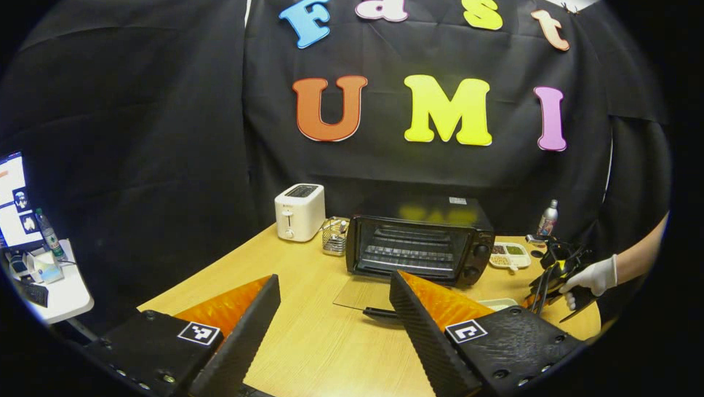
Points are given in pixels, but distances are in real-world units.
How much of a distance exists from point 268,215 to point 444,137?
84.7 cm

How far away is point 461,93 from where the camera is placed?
71.0cm

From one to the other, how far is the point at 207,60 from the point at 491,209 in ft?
4.080

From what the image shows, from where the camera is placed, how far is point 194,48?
1.704ft

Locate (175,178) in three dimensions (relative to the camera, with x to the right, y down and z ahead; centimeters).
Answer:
(-60.9, -6.6, 63.3)

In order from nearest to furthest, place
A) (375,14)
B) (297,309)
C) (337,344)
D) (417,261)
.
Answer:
1. (337,344)
2. (297,309)
3. (417,261)
4. (375,14)

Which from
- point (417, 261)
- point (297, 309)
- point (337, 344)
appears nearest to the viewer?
point (337, 344)

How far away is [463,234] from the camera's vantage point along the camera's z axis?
0.461m

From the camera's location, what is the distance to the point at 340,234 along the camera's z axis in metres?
0.647

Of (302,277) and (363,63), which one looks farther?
(363,63)

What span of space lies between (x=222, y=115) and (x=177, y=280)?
77.3 cm

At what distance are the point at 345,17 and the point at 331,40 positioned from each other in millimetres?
143

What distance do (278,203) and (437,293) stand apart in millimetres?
605

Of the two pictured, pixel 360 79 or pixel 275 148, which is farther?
pixel 275 148

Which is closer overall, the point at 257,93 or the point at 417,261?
the point at 417,261

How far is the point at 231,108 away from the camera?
0.761 metres

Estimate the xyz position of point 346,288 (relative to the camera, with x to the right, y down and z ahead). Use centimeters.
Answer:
(-1.0, 23.7, 50.0)

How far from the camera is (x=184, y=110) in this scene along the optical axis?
59.2 cm

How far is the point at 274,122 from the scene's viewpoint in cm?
85.8

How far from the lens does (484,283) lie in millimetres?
472

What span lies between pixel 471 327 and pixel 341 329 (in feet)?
1.268

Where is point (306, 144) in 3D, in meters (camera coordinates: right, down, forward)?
(-0.180, -0.241, 0.883)

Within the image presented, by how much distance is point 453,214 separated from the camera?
489 millimetres
